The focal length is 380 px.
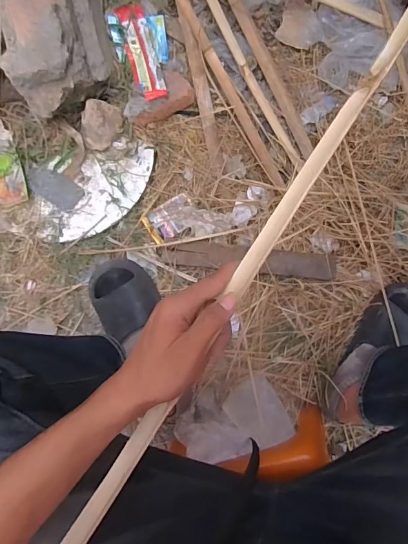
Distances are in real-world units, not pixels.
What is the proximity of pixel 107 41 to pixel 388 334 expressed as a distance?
804 millimetres

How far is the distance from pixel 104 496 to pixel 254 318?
45.4cm

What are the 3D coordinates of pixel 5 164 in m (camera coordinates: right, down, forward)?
(-0.373, -0.217, 0.839)

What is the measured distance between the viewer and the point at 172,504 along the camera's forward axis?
1.513 feet

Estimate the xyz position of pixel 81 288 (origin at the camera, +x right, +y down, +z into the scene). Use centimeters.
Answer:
(-23.5, 3.1, 84.9)

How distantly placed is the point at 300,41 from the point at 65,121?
50.5 centimetres

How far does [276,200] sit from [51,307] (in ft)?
1.676

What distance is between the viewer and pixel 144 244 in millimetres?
823

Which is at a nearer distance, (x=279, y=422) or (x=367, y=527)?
(x=367, y=527)

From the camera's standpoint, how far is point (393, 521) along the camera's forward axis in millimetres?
385

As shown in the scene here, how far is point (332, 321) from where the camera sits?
0.748 m

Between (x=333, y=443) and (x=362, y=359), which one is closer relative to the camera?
(x=362, y=359)

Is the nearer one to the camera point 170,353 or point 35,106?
point 170,353

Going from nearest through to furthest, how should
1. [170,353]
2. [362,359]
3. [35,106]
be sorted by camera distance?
1. [170,353]
2. [362,359]
3. [35,106]

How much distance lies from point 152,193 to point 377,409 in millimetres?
599

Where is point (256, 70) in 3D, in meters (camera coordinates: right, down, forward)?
(0.120, -0.423, 0.767)

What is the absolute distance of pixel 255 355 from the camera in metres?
0.765

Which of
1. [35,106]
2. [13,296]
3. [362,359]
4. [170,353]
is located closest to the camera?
[170,353]

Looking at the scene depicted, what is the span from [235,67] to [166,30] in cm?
16.2

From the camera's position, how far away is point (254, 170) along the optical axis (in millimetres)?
788

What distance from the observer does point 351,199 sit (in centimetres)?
73.0

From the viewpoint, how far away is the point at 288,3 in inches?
30.73

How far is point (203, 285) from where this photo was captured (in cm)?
35.0
